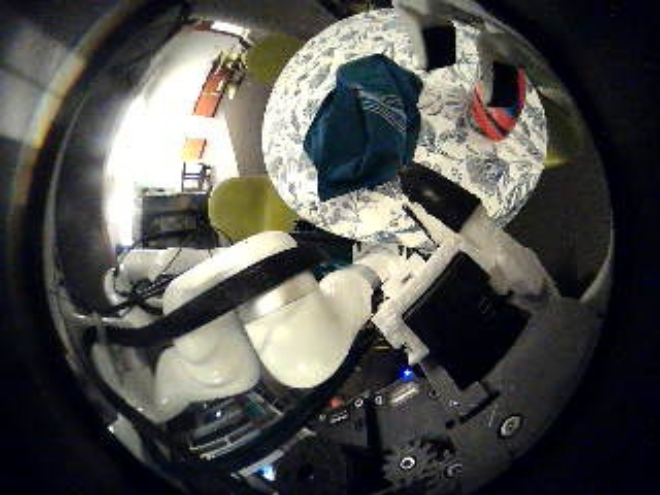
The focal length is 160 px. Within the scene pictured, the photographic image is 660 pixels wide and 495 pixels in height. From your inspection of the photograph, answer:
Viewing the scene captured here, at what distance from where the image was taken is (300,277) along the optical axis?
0.489 ft

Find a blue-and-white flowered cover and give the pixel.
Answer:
(310, 83)

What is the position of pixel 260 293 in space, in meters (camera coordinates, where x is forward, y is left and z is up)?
(0.127, 0.059, -0.044)

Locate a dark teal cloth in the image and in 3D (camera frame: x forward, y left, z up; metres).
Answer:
(368, 120), at (0.209, -0.064, 0.201)

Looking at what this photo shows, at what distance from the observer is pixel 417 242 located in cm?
28.0

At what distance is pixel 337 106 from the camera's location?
0.226 metres

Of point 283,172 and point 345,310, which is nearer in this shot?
point 345,310

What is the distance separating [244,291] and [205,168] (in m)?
5.040

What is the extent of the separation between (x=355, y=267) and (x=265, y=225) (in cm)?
104.8

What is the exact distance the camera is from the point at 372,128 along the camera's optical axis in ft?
0.692

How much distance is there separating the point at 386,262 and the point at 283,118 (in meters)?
0.591

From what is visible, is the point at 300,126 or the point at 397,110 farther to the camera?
the point at 300,126

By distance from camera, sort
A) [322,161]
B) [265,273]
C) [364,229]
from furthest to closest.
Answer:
[364,229] > [322,161] > [265,273]

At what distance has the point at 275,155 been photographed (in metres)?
0.501

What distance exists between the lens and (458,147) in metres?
0.203

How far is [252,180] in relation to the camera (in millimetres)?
1001

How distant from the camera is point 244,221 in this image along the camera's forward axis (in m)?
1.017

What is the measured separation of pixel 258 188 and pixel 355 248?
951mm

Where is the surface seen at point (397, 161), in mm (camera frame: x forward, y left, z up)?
(240, -119, 143)
